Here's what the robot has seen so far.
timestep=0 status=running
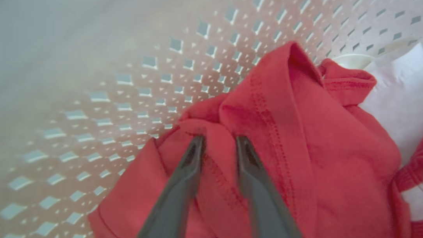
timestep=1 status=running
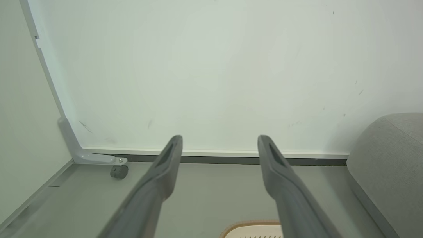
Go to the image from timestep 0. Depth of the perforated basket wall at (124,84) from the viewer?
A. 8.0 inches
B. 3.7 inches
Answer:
B. 3.7 inches
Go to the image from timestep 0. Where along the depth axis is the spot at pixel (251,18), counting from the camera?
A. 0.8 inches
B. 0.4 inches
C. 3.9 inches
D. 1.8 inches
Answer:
C. 3.9 inches
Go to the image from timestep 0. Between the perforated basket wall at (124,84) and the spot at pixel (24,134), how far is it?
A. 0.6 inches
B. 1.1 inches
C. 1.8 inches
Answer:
C. 1.8 inches
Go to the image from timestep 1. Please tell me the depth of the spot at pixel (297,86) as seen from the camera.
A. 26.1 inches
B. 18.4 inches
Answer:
A. 26.1 inches
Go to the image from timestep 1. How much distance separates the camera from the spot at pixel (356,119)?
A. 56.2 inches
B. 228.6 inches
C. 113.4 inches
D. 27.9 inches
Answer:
D. 27.9 inches
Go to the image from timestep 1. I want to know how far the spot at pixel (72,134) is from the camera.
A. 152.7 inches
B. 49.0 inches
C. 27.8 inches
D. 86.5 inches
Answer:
C. 27.8 inches
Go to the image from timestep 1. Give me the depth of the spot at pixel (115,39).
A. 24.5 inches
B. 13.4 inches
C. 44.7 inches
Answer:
A. 24.5 inches
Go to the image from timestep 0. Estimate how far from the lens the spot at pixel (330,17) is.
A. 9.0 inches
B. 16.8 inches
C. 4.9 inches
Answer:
C. 4.9 inches
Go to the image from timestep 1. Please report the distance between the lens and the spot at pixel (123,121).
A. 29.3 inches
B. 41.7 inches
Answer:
A. 29.3 inches
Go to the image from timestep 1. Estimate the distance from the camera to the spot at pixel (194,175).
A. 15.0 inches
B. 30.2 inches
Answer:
B. 30.2 inches
